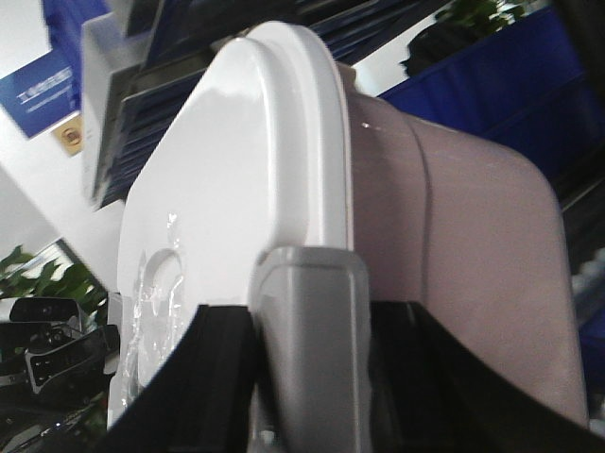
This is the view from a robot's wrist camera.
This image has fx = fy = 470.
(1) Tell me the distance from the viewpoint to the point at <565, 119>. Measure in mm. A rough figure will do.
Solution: ~887 millimeters.
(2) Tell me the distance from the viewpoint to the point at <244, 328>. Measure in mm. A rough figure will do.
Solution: ~98 millimeters.
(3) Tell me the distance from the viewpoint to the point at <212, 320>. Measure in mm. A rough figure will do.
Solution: ~101 millimeters.
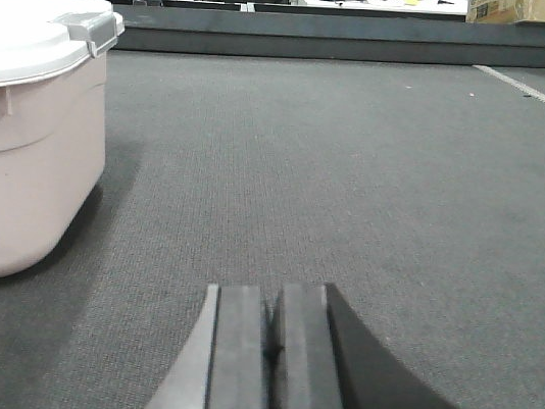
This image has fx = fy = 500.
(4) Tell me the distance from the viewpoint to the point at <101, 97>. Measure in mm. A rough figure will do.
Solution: ~408 millimeters.
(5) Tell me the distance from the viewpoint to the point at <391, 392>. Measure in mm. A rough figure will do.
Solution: ~77 millimeters.
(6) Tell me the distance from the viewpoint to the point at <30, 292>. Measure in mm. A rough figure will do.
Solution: ~320 millimeters.
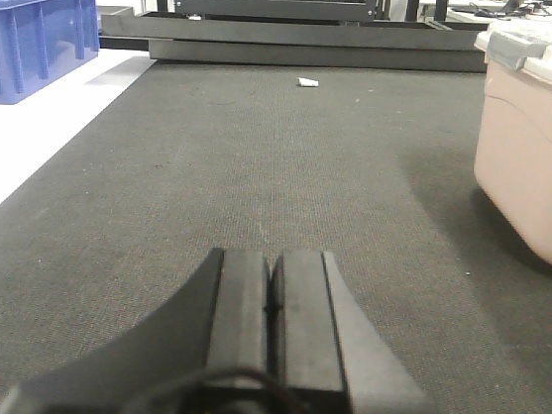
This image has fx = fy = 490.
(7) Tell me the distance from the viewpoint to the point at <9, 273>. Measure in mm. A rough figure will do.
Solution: ~348 millimeters.
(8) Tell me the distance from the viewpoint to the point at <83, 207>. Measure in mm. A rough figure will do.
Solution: ~443 millimeters.
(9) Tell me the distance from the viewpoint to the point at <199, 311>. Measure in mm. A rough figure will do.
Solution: ~85 millimeters.
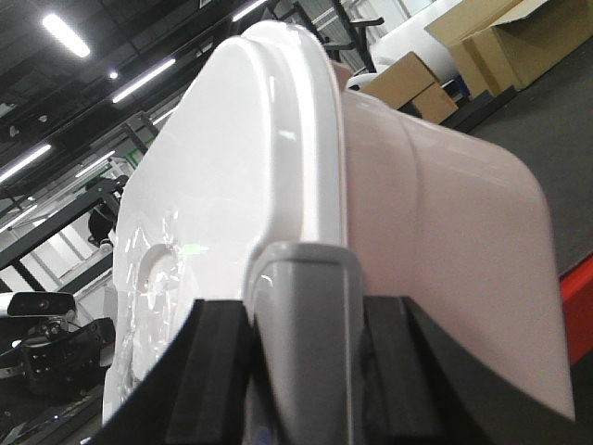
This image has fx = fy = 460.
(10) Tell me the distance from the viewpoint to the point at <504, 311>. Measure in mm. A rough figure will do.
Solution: ~157 millimeters.
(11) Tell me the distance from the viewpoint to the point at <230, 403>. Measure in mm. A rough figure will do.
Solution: ~76 millimeters.
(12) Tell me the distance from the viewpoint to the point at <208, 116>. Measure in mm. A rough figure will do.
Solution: ~170 millimeters.
